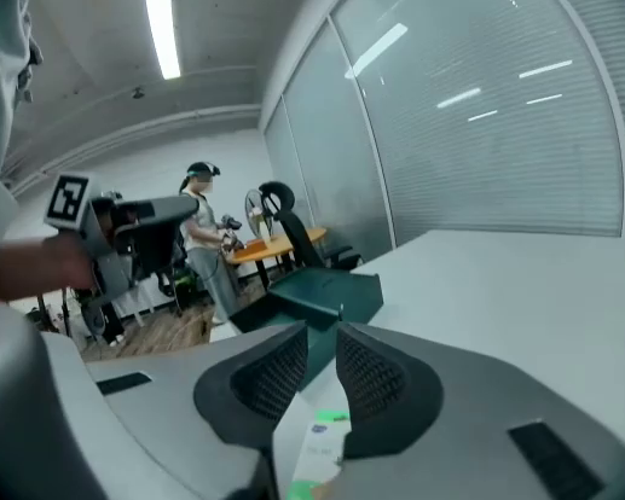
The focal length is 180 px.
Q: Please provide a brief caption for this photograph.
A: Gripper's view of an office workspace
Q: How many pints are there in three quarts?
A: Six pints
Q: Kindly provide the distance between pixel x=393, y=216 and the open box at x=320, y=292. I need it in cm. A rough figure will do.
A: 89
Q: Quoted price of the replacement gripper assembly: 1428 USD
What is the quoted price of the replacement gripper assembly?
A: 1428 USD
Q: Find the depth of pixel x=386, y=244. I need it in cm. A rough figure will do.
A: 122
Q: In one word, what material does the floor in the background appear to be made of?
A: Wood
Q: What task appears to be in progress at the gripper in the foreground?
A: Gripping a small white-and-green packet
